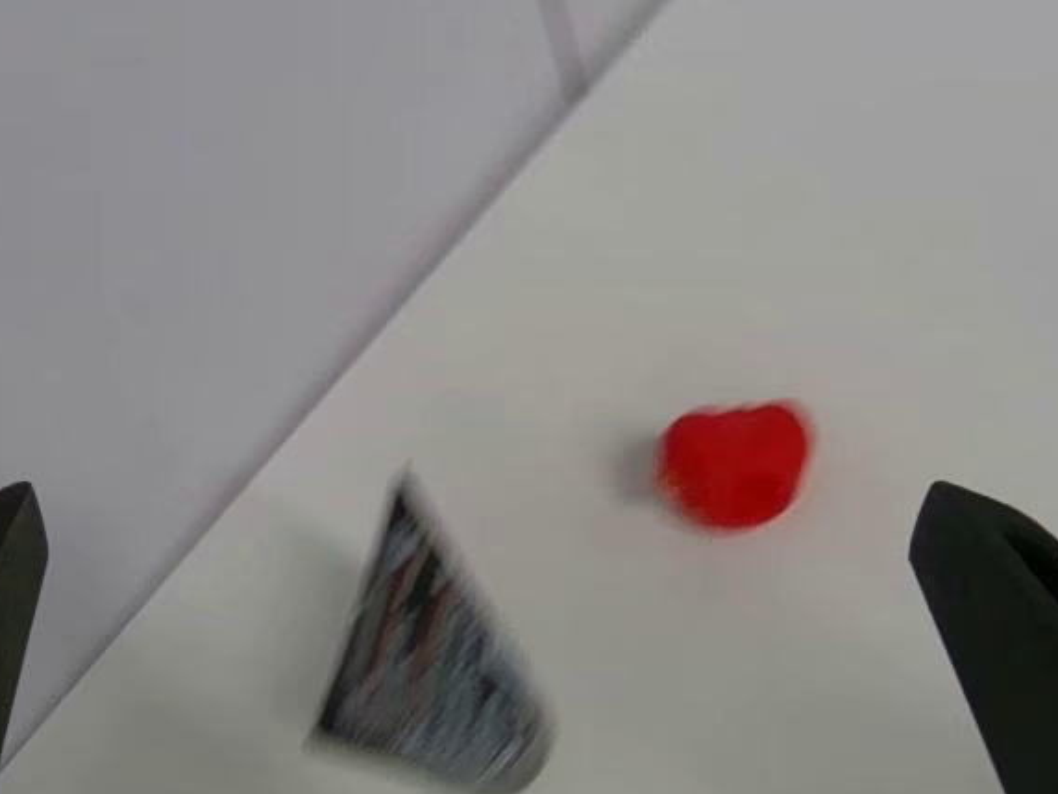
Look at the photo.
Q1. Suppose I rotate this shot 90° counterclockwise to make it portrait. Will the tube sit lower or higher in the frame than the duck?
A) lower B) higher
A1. A)

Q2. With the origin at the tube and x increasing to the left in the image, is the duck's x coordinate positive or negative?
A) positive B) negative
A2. B)

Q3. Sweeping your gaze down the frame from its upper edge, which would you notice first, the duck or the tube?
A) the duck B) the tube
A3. A)

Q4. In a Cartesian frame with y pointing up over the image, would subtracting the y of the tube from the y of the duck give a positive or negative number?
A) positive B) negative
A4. A)

